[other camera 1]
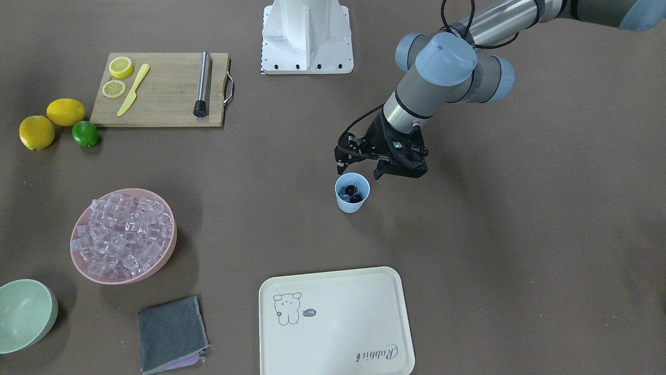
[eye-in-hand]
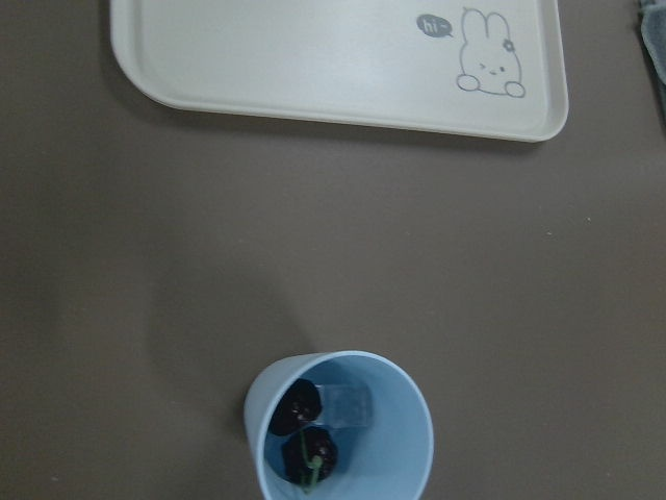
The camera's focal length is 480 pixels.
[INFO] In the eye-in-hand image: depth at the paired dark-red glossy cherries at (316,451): 24.4 cm
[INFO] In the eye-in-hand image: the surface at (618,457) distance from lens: 35.1 cm
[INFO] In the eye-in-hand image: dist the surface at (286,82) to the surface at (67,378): 19.9 cm
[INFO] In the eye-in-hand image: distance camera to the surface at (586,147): 37.4 cm
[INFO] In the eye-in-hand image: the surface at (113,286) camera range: 24.5 cm
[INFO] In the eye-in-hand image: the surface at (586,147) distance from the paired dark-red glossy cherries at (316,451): 30.3 cm
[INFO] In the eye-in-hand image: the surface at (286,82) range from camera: 28.9 cm
